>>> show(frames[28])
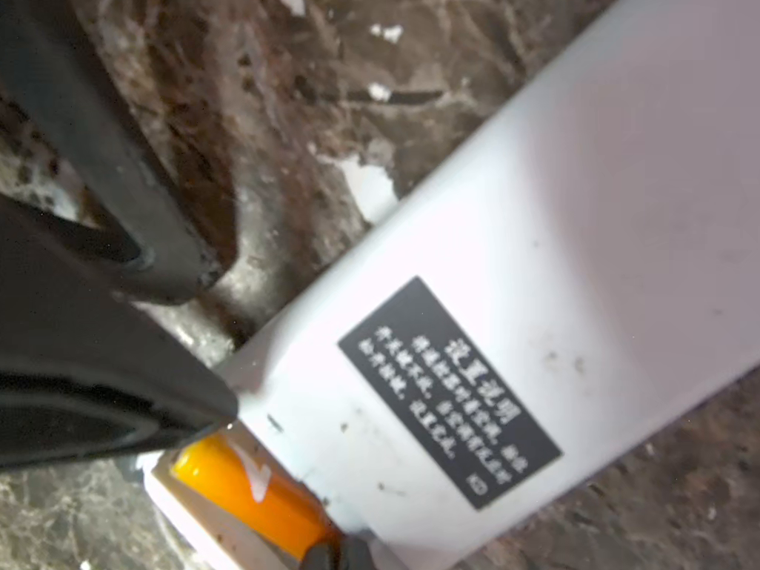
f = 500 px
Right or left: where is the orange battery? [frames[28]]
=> left
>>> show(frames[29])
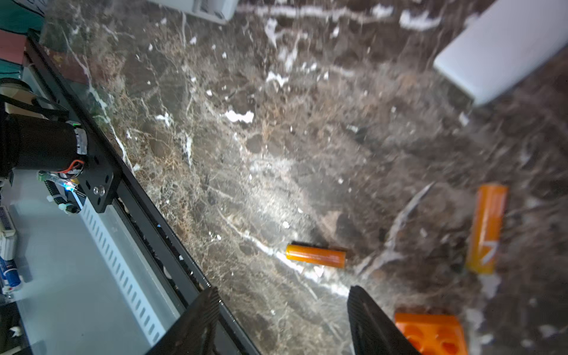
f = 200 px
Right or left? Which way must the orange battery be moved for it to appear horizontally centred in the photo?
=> left
